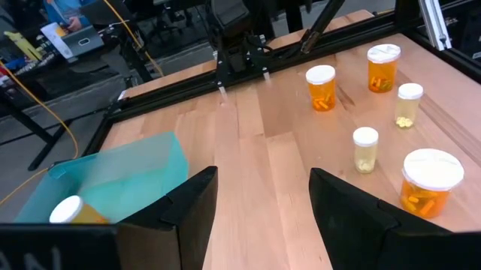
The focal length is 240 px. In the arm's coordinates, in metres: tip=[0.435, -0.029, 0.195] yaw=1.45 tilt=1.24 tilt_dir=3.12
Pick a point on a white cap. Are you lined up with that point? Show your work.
White cap: pixel (433, 169)
Spot straight below the gripper: below the image
Offset right in the image ≈ 0.135 m
Offset up in the image ≈ 0.081 m
Image right, in the arm's axes = (cos(yaw), sin(yaw)) = (cos(1.45), sin(1.45)) = (0.121, 0.993)
Image up, in the arm's axes = (-sin(yaw), cos(yaw)) = (-0.993, 0.121)
Move = offset right × image right + offset up × image up = 0.135 × (0.121, 0.993) + 0.081 × (-0.993, 0.121) = (-0.064, 0.144) m
New position = tip + move = (0.435, -0.029) + (-0.064, 0.144) = (0.371, 0.115) m
Length of the move = √((-0.064)² + 0.144²) = 0.158 m
Lined up (within 0.02 m)? 0.158 ≥ 0.02, so no
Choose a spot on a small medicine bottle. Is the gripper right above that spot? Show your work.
Small medicine bottle: pixel (364, 136)
Spot straight below the gripper: below the image
Offset right in the image ≈ 0.098 m
Offset up in the image ≈ 0.146 m
Image right, in the arm's axes = (cos(yaw), sin(yaw)) = (cos(1.45), sin(1.45)) = (0.121, 0.993)
Image up, in the arm's axes = (-sin(yaw), cos(yaw)) = (-0.993, 0.121)
Move = offset right × image right + offset up × image up = 0.098 × (0.121, 0.993) + 0.146 × (-0.993, 0.121) = (-0.133, 0.115) m
New position = tip + move = (0.435, -0.029) + (-0.133, 0.115) = (0.302, 0.086) m
Length of the move = √((-0.133)² + 0.115²) = 0.176 m
Lined up (within 0.02 m)? 0.176 ≥ 0.02, so no
